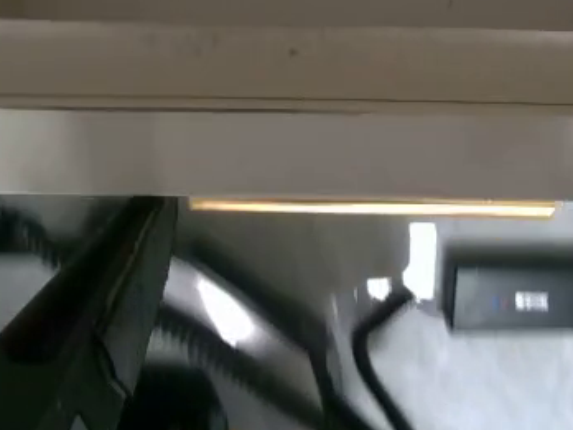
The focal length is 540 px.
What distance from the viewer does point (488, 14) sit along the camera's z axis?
0.246 meters

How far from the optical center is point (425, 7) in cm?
25.2

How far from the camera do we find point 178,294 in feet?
1.538

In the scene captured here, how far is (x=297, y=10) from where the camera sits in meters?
0.251

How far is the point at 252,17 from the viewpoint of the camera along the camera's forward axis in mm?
251

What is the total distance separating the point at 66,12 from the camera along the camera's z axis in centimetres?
25.9

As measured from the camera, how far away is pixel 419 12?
0.252m

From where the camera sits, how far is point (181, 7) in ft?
0.833

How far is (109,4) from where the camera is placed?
25.5cm
